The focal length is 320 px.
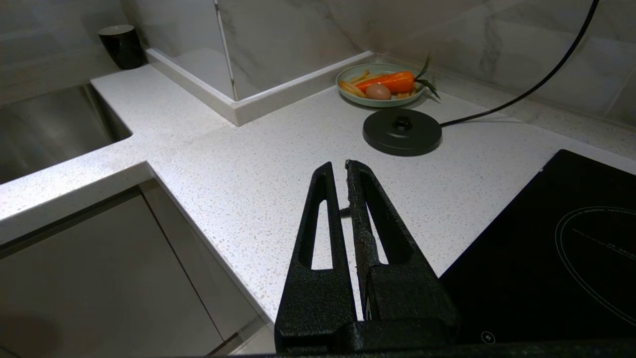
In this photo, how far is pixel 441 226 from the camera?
1.337 feet

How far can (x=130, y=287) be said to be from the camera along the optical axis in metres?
0.657

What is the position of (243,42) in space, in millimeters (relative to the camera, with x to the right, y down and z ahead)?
(-129, -236, 550)

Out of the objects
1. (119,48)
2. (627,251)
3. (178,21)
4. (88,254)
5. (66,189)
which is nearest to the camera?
(627,251)

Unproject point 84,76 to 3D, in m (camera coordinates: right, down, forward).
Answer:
(-0.599, -0.264, 0.811)

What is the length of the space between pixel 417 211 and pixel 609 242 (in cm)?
22.1

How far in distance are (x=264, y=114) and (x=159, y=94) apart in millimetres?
278

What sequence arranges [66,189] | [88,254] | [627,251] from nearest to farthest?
[627,251], [66,189], [88,254]

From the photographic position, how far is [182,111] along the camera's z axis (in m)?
0.662

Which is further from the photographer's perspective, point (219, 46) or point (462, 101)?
point (462, 101)

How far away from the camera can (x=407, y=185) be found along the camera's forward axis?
468 mm

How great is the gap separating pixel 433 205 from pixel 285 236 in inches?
8.06

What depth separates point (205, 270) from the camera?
0.782 m

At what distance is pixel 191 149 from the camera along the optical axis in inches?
21.92

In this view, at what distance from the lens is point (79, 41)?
0.834 meters

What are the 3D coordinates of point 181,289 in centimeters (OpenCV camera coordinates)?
(-32.8, 26.4, 75.9)

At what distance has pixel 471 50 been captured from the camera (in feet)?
2.019

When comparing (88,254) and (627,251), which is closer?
(627,251)

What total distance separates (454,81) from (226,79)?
0.458m

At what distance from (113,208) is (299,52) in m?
0.452

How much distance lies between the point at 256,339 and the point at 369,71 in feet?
2.976

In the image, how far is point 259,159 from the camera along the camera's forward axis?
528mm
